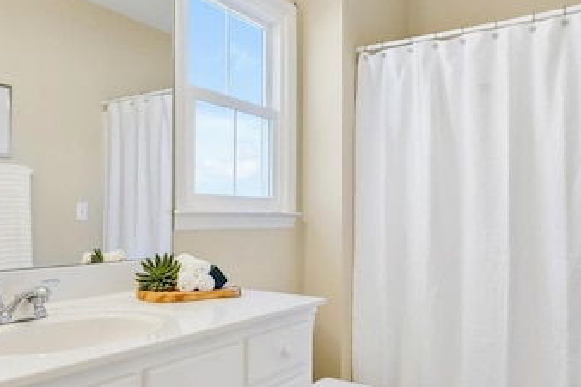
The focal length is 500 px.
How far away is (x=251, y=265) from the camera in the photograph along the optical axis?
6.82 feet

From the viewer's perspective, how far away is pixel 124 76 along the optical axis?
1613 millimetres

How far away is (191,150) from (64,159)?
1.68 ft

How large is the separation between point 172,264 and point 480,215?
1359 mm

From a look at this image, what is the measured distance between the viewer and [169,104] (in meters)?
1.75

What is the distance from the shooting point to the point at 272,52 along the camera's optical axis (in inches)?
93.1

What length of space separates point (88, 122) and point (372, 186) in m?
1.37

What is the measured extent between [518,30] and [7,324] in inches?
85.1

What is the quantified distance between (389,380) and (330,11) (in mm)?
1739

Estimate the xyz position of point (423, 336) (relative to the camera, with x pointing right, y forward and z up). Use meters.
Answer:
(0.60, 2.26, -0.65)

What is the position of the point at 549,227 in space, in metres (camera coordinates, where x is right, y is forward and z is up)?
(1.05, 2.09, -0.15)

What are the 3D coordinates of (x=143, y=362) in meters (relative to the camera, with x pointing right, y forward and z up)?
(-0.30, 0.97, -0.34)

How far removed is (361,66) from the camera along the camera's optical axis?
248cm

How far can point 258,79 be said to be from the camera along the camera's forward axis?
2.30 m

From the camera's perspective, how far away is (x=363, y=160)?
96.5 inches

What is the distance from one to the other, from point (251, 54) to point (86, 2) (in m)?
0.87

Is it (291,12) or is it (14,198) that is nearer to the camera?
(14,198)

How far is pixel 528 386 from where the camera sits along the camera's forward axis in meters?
2.08

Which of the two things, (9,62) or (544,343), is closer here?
(9,62)

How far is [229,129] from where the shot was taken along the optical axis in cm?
207

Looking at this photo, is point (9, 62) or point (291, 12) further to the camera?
point (291, 12)
